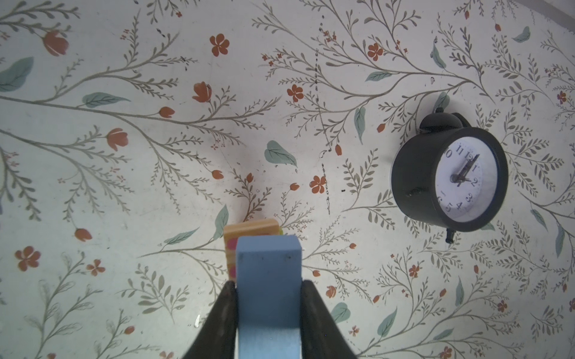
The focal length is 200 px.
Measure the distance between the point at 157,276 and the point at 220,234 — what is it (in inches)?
2.35

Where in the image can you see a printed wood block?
[249,228]

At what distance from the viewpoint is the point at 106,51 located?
15.5 centimetres

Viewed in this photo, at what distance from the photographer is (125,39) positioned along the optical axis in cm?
15.7

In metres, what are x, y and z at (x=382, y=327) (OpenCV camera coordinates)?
(0.118, 0.149, 0.214)

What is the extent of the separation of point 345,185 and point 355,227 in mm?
41

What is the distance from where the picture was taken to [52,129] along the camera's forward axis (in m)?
0.151

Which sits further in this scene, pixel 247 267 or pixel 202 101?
pixel 202 101

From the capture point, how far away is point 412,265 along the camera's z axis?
0.713 ft

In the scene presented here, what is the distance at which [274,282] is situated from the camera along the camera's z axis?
0.288 ft

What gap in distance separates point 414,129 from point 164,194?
248 mm

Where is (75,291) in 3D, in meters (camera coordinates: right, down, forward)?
(-0.154, 0.085, 0.159)

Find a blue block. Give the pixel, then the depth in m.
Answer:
(269, 264), 0.087 m

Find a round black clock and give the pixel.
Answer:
(451,179)

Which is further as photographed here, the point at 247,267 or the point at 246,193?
the point at 246,193

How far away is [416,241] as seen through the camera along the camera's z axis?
21.7 centimetres

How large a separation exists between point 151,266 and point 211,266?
48 mm

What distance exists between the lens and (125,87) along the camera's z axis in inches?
6.24

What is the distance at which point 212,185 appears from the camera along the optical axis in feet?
0.573

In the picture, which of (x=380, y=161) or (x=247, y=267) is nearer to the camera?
(x=247, y=267)
